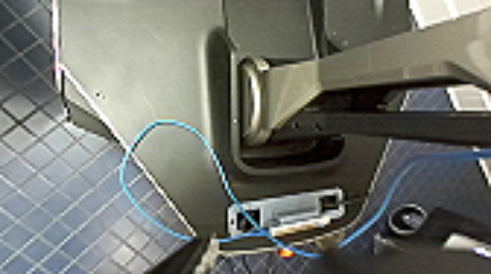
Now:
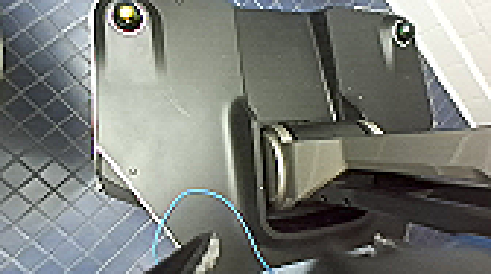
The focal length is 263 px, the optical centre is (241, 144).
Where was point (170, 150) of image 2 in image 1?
[142, 76]
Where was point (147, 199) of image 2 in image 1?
[115, 124]
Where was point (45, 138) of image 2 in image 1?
[7, 66]
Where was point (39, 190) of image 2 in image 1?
[3, 123]
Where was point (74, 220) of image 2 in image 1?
[43, 155]
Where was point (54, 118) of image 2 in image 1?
[16, 44]
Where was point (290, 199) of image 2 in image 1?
[264, 130]
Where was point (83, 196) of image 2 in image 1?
[52, 132]
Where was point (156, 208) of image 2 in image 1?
[124, 134]
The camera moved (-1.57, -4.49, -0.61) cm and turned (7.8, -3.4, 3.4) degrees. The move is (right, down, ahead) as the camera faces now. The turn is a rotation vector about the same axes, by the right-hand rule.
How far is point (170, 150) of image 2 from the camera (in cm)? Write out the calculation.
Same point in image 1: (142, 76)
Lens distortion: small
With the camera's turn undone = (142, 76) rotated by (-7.8, 3.4, -3.4) degrees = (159, 119)
Parallax in y = 119 - 150 = -31 px
Pixels from centre = 119 - 144 = -25 px
Depth = (focal length × move down - pixels from centre × move ahead) / parallax = (263 × (-4.49) - (-25) × (-0.61)) / (-31) = (-1180.87 - 15.25) / (-31) = -1196.12 / (-31) = 38.6 cm
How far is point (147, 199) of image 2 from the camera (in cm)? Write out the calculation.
Same point in image 1: (115, 124)
Lens distortion: small
With the camera's turn undone = (115, 124) rotated by (-7.8, 3.4, -3.4) degrees = (134, 167)
Parallax in y = 167 - 199 = -32 px
Pixels from centre = 167 - 144 = 23 px
Depth = (focal length × move down - pixels from centre × move ahead) / parallax = (263 × (-4.49) - 23 × (-0.61)) / (-32) = (-1180.87 - (-14.03)) / (-32) = -1166.84 / (-32) = 36.5 cm
